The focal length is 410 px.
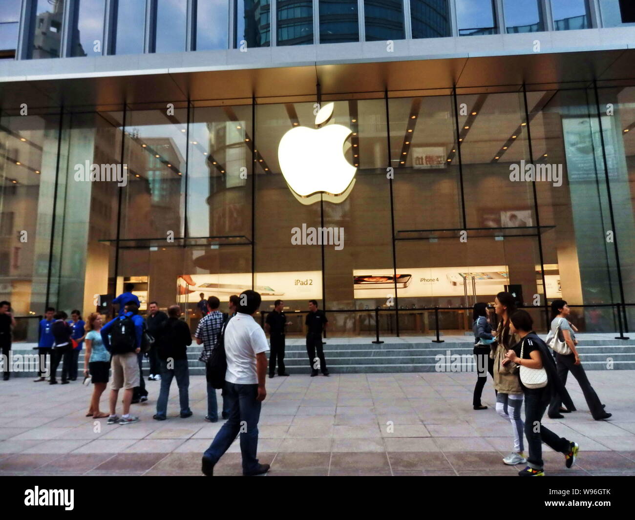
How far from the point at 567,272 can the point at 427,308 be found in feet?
15.5

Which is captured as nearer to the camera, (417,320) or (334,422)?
(334,422)

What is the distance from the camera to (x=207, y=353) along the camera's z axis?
5797 mm

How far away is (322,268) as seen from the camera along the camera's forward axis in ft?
48.6

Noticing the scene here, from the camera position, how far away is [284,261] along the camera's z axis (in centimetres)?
1530

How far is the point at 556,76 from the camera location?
13844mm

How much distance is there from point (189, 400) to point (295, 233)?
8996 millimetres

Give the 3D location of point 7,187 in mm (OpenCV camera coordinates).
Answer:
(-11491, -2680, 15359)

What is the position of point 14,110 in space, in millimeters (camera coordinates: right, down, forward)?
(-11111, -5488, 15211)

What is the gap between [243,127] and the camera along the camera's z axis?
1535 centimetres

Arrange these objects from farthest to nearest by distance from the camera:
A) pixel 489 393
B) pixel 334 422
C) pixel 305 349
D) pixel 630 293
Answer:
1. pixel 630 293
2. pixel 305 349
3. pixel 489 393
4. pixel 334 422

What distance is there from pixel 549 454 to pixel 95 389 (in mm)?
5845

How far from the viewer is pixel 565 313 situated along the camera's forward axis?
5.82 meters

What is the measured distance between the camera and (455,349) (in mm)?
10547

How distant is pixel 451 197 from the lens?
15.1 metres

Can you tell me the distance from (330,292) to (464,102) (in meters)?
8.38

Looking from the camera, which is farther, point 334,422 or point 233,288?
point 233,288

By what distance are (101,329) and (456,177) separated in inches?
504

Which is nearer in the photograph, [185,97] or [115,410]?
[115,410]

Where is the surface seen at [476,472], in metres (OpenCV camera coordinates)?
(1.45, 1.94, 3.78)

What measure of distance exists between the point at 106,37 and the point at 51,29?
2.00 m

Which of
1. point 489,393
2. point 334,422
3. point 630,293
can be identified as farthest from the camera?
point 630,293

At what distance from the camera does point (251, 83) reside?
1373cm
